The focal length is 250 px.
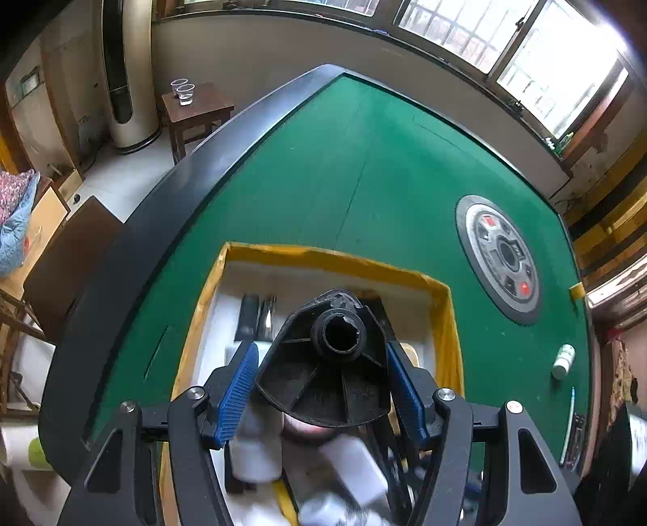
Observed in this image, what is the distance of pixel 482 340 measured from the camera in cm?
23.0

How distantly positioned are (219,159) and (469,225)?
1.106ft

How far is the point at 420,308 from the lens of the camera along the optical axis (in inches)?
8.04

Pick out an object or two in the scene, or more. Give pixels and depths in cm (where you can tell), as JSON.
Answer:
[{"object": "green table", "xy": [323, 170], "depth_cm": 27.3}, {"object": "yellow-edged box", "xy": [335, 259], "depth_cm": 17.7}, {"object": "small white bottle", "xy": [563, 361]}]

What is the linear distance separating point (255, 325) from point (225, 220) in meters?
0.106

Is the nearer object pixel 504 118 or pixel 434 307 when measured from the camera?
pixel 434 307

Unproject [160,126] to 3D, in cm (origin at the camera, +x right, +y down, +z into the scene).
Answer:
(-106.7, -101.3, 119.1)

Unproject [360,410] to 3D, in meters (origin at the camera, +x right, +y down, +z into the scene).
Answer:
(0.019, 0.060, 0.101)

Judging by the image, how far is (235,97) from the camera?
3.314ft

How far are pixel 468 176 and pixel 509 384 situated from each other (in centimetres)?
36.1

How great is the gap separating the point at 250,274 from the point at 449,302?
161mm

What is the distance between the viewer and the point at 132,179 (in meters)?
1.008

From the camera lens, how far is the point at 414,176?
0.319 m

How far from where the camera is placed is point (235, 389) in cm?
8.1

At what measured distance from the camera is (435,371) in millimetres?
180

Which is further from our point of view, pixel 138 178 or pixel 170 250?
pixel 138 178

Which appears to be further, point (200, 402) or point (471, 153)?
point (471, 153)

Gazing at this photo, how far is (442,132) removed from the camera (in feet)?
1.459
